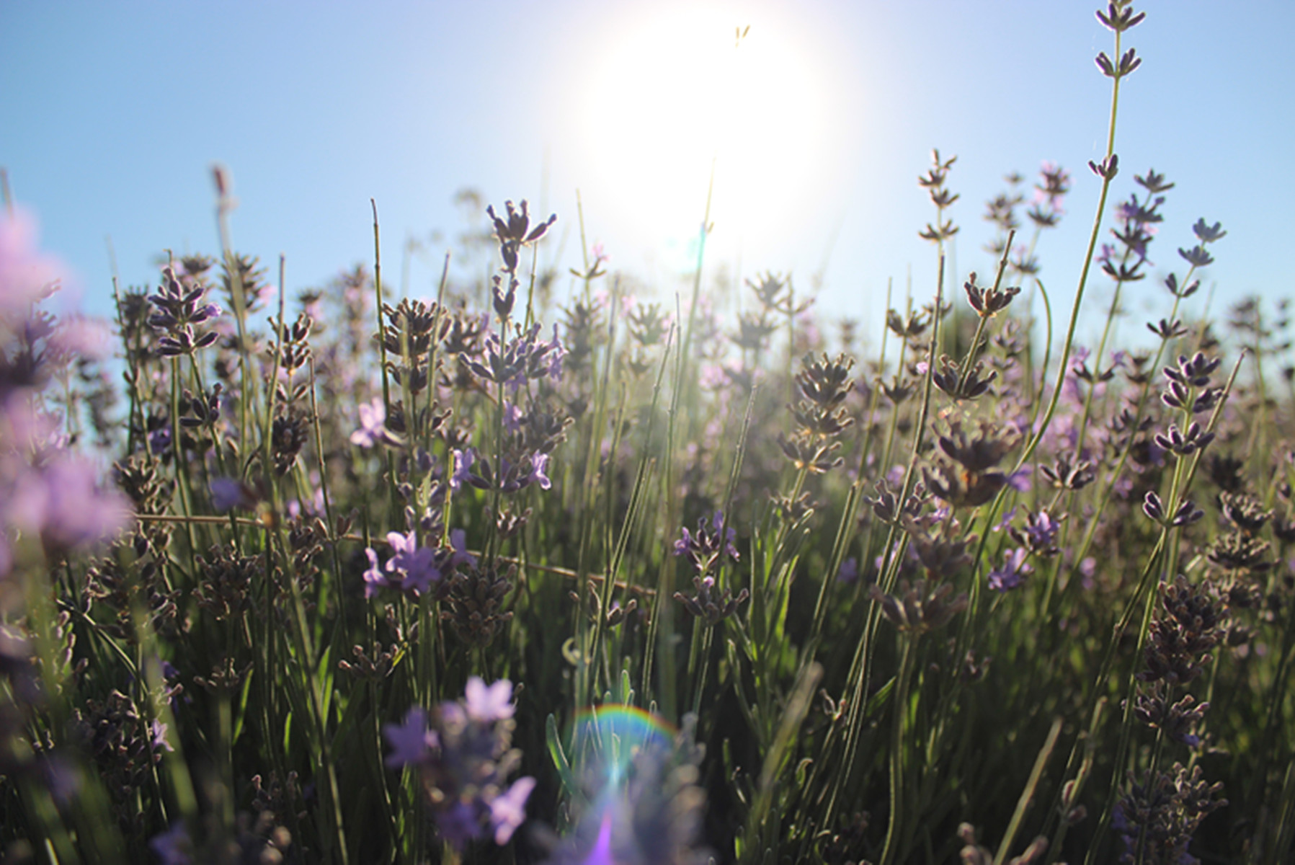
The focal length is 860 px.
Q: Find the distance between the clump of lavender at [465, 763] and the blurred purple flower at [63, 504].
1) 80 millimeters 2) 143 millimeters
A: 1)
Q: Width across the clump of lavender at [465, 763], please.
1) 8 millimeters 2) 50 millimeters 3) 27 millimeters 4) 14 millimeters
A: 3)
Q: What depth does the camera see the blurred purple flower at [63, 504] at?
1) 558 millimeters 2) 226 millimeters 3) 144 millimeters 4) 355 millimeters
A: 3)
